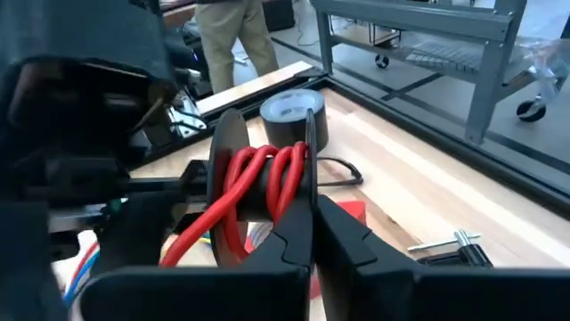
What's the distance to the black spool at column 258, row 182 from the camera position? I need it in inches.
4.6

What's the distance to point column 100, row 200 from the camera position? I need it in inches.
5.0

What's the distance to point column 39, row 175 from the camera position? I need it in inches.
4.2

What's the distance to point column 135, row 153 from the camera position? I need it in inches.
5.5

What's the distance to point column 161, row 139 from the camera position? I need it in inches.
21.6

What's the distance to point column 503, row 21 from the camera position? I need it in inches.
37.5

